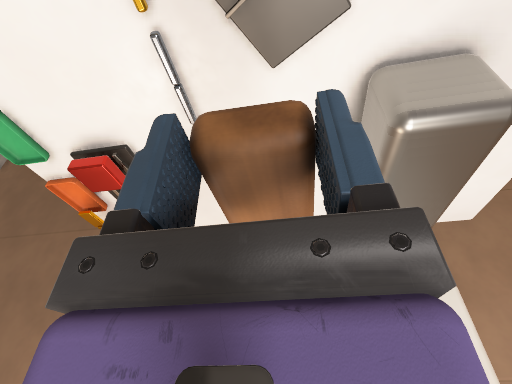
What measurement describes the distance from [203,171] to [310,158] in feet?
0.169

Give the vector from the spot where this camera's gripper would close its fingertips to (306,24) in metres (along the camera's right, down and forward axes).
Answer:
(0.070, -0.198, 0.231)

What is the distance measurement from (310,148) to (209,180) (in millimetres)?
53

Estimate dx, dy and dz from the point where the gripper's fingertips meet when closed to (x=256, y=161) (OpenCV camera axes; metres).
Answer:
(0.002, 0.014, -0.007)

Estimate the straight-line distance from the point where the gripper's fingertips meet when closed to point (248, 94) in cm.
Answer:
35.4

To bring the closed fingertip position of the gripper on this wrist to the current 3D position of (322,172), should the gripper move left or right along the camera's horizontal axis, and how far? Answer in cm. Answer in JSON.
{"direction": "right", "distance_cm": 3.0}

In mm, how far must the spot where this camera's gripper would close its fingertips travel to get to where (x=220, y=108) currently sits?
374

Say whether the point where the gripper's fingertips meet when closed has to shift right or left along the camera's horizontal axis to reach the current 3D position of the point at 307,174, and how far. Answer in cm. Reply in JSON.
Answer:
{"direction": "right", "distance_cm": 2.8}

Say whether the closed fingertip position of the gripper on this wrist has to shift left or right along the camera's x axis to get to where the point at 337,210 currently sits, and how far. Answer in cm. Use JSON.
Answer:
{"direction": "right", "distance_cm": 2.9}

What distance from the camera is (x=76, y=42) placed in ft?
1.256

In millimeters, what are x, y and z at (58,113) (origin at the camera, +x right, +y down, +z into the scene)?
(-357, -142, 482)

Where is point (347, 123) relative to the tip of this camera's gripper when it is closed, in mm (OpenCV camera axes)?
(35, 3, -34)

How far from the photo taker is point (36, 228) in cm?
132.7

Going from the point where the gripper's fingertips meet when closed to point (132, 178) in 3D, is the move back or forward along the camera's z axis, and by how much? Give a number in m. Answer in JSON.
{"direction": "back", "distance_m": 0.032}

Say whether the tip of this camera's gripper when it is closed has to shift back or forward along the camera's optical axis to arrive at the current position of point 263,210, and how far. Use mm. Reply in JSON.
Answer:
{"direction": "forward", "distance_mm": 32}

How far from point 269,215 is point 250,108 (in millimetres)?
69

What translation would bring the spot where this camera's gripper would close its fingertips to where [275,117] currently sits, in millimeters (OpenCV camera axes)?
(11, -5, -11)

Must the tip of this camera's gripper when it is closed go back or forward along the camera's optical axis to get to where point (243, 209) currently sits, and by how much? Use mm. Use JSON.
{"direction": "forward", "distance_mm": 31}

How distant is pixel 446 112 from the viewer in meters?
0.331

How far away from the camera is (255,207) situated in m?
0.157
